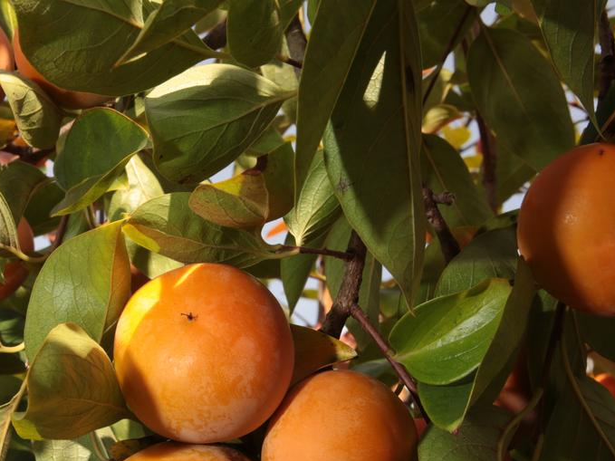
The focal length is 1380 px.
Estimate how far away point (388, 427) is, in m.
0.516
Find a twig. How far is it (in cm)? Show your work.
Position in the image: (388, 354)
Edges: (354, 304), (427, 420)
Apparent size = √((427 − 354)² + (420 − 304)²) = 137 px
Real size ≈ 5.3 cm
Distance = focal length × real size ÷ apparent size = 1380 × 5.3 ÷ 137 = 53.4 cm
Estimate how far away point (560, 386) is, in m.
0.575
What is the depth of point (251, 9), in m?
0.502
